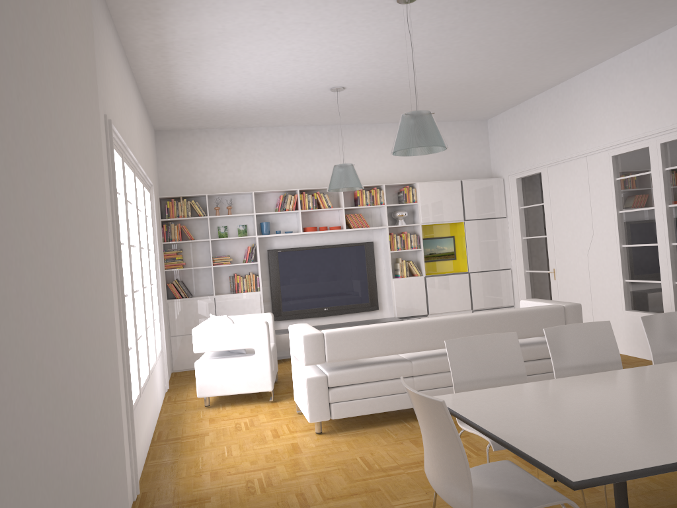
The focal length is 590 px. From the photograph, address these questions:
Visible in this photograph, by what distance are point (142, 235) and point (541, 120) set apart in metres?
5.65

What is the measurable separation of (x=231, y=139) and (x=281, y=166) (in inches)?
33.8

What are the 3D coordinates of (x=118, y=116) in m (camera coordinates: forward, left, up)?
(4.58, 1.72, 0.98)

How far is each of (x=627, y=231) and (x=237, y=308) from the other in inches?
205

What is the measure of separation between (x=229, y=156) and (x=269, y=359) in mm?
3899

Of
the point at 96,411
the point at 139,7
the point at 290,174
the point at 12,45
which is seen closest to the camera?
the point at 12,45

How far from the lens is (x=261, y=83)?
6.71 m

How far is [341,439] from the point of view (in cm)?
471

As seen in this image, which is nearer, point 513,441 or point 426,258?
point 513,441

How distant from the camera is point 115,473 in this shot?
221 cm

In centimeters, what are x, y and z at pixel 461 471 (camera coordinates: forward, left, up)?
(222, -46, -87)

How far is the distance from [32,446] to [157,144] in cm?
790

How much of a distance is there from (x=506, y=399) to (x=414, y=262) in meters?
6.33

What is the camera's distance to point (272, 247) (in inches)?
350

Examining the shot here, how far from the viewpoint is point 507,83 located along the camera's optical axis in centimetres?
762

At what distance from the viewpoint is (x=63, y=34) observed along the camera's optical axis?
1.89 meters

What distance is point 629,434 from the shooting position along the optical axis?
2.23 meters

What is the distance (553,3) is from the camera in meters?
5.09

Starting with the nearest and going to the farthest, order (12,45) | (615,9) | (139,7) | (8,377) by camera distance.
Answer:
1. (8,377)
2. (12,45)
3. (139,7)
4. (615,9)

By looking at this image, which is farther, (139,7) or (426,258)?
(426,258)

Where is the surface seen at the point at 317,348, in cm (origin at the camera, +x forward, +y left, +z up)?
(483, 17, -88)

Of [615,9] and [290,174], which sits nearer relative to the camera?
[615,9]

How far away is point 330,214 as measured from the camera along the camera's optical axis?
911 cm
